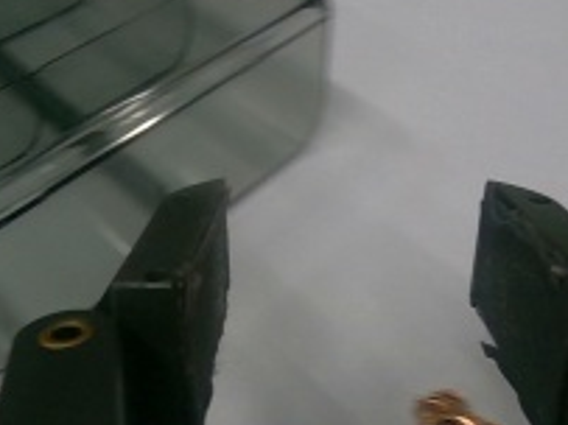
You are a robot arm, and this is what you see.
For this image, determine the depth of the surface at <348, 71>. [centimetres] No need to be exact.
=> roughly 22 centimetres
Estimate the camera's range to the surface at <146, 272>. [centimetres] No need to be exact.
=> roughly 7 centimetres
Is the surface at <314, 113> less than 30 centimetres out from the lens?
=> yep
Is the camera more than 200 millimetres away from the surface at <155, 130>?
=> nope
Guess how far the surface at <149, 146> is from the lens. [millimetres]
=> roughly 136 millimetres
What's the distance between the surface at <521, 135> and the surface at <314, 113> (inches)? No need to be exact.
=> roughly 3 inches
